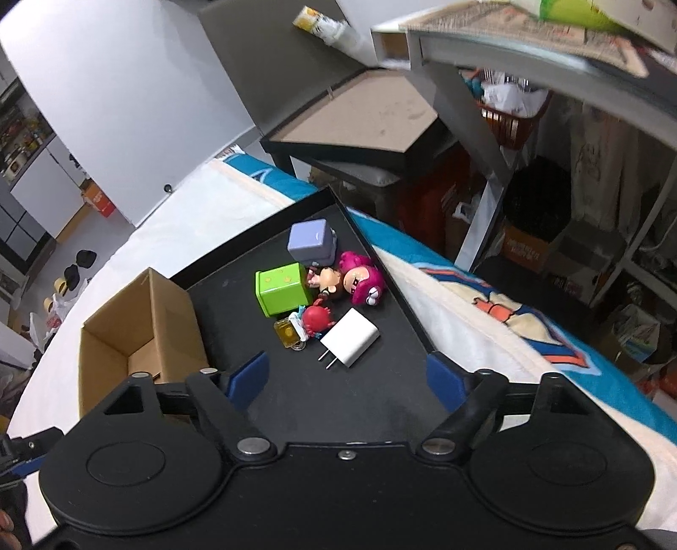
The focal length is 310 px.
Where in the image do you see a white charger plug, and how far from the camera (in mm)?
(350, 336), 276 mm

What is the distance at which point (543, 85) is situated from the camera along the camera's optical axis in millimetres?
146

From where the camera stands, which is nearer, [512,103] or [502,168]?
[512,103]

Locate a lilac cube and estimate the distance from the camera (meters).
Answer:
(307, 241), 0.324 meters

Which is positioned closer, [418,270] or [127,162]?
[418,270]

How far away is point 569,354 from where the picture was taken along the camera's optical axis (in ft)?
0.74

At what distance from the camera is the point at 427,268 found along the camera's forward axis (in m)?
0.31

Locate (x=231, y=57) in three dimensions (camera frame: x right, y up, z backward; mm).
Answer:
(-256, 493, -536)

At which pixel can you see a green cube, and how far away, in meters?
[281, 292], 0.298 meters

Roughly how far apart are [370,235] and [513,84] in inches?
14.10

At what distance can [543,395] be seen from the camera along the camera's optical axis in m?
0.07

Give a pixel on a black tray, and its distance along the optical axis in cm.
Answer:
[372,401], 26.1 cm

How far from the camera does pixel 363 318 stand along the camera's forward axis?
28.3cm

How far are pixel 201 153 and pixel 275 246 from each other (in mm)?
1273

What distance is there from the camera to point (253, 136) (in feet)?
4.86

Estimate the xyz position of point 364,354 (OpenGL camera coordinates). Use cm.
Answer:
(1.6, -6.9, -28.6)

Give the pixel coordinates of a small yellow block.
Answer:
(289, 334)

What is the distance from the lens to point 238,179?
497mm

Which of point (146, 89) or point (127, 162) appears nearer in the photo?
point (146, 89)

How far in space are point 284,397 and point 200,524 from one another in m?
0.26

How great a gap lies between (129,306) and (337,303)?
0.26 metres

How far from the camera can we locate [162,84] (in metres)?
1.01

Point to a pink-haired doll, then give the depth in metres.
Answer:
[359, 281], 0.287 metres
